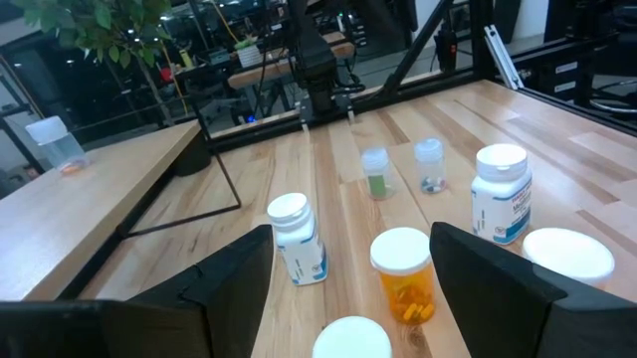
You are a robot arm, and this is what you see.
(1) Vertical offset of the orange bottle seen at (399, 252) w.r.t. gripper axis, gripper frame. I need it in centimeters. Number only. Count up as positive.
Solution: -7.0
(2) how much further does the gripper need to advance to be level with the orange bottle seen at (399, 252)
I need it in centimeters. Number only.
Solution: 10.4
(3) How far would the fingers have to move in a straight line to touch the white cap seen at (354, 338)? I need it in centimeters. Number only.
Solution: 10.1
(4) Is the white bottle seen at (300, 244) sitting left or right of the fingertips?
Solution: left
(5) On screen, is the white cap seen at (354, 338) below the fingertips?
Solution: yes
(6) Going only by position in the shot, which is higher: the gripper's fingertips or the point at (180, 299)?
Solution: the gripper's fingertips
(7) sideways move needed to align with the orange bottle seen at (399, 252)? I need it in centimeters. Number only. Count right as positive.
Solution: 4.5
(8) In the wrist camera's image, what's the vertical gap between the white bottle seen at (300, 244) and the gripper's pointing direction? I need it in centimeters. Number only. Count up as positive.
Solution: -9.8
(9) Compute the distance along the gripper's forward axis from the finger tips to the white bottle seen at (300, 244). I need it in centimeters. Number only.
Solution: 16.1
